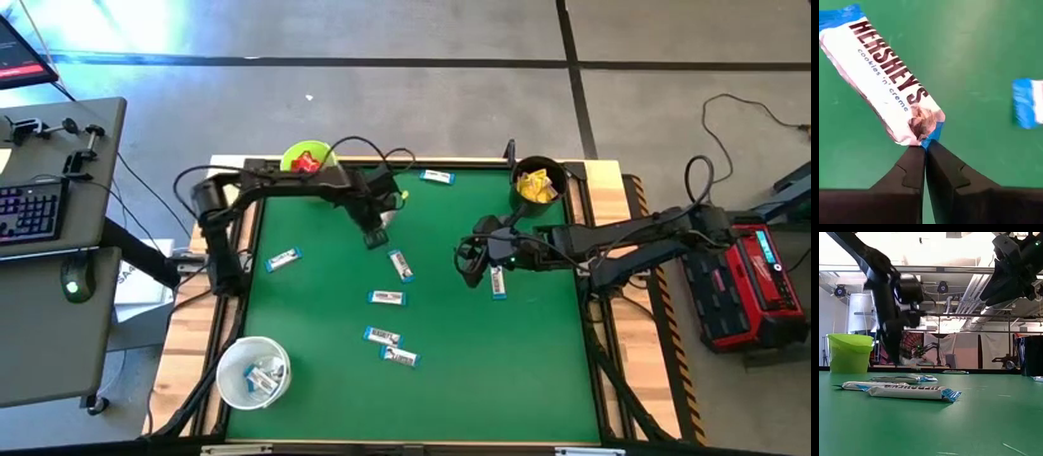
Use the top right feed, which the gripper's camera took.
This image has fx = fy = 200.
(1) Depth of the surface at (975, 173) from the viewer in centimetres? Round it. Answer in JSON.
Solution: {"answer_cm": 7}
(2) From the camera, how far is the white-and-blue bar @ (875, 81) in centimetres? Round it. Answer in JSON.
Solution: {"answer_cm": 9}
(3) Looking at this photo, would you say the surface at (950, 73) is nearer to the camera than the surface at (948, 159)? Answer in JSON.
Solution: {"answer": false}
